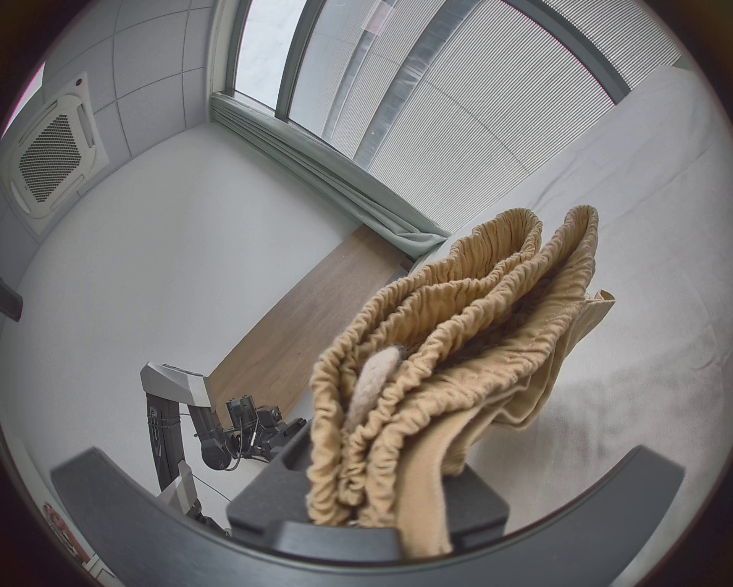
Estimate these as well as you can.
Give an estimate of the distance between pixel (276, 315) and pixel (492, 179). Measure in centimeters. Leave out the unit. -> 132.2
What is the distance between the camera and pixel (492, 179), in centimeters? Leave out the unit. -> 83.4
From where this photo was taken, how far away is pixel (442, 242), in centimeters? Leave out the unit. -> 115.3
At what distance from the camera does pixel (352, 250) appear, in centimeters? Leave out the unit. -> 126.8
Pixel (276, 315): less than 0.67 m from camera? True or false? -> False.
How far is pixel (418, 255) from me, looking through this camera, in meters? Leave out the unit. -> 1.317
